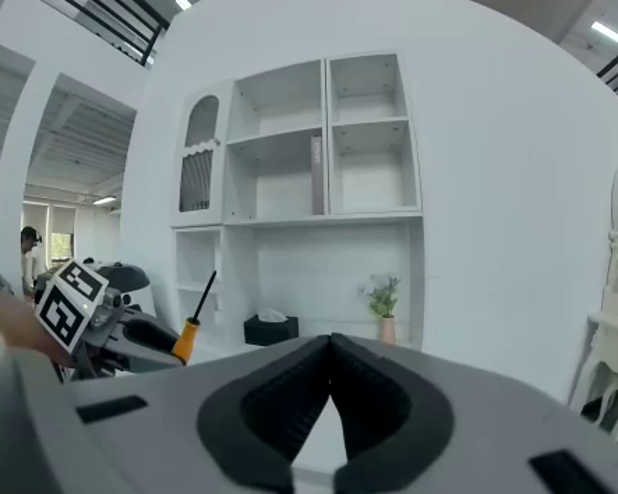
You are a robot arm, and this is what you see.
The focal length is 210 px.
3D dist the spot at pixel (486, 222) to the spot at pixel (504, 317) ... 42.9 centimeters
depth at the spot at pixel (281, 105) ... 92.4 centimeters
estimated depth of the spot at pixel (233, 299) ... 81.0 centimeters
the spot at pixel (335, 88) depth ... 72.5 centimeters
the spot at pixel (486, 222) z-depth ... 68.6 centimeters
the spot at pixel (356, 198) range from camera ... 85.1 centimeters
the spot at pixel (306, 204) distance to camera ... 90.5 centimeters
